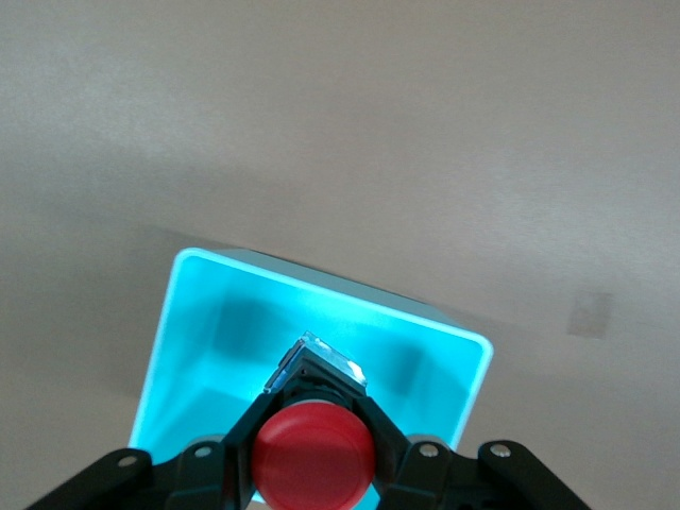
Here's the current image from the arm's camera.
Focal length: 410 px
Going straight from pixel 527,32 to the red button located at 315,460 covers 0.240 m.
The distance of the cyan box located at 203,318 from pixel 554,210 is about 0.210 m.
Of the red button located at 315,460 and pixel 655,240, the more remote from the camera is pixel 655,240.
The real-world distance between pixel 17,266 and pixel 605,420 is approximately 0.376 m.
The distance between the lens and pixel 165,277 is 0.246 m.
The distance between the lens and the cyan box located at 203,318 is 0.226 m.
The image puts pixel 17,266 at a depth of 0.245 m.
